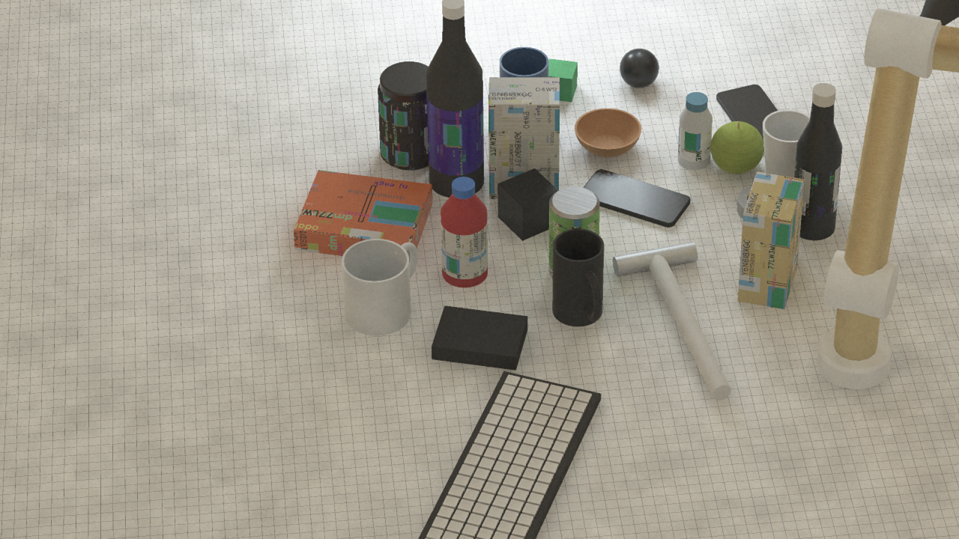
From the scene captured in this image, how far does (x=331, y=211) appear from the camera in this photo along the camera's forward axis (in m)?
3.922

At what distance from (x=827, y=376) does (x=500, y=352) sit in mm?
417

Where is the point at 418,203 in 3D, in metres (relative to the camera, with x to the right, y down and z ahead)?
(-0.082, -0.089, 3.933)

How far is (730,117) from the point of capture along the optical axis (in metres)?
4.120

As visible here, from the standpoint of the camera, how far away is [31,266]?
12.784ft

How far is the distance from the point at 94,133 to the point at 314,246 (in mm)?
416

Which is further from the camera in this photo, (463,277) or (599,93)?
(599,93)

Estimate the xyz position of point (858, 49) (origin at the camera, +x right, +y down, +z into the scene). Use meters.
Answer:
(0.552, -0.320, 4.246)

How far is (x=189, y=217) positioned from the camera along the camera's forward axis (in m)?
3.971

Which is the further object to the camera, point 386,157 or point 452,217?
point 386,157

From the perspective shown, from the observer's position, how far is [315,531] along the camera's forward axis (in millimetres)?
3518

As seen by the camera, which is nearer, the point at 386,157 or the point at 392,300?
the point at 392,300

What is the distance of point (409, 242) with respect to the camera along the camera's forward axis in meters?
3.871

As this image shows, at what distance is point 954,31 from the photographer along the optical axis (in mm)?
3532

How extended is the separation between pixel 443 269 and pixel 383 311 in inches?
5.43

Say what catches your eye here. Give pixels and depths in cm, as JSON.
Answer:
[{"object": "mug", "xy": [578, 277], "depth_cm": 373.8}, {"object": "keyboard", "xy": [513, 461], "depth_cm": 358.1}]

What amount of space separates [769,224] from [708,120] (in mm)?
307

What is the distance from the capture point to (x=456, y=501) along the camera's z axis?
352.9 centimetres
